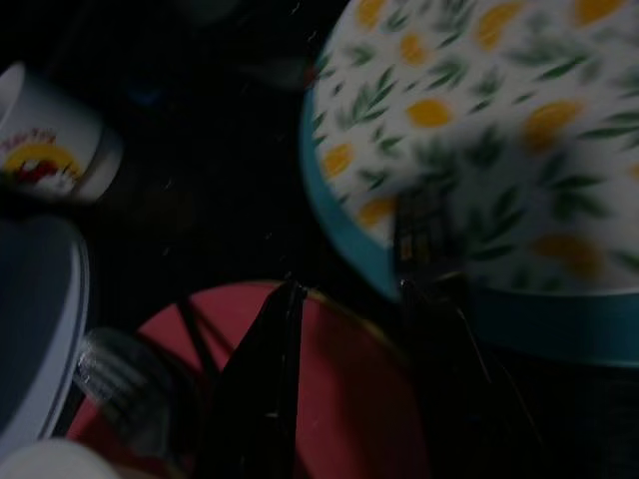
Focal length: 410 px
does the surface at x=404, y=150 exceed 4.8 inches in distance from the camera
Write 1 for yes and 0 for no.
1
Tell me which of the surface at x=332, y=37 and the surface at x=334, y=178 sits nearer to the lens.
I'd say the surface at x=334, y=178.
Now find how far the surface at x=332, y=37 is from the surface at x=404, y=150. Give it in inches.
Roughly 3.2 inches in a straight line.
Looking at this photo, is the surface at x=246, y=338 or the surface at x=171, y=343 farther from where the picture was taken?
the surface at x=171, y=343
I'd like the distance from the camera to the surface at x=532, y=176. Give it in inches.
5.3 inches from the camera.
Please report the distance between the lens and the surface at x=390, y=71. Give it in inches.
The depth is 7.0 inches.
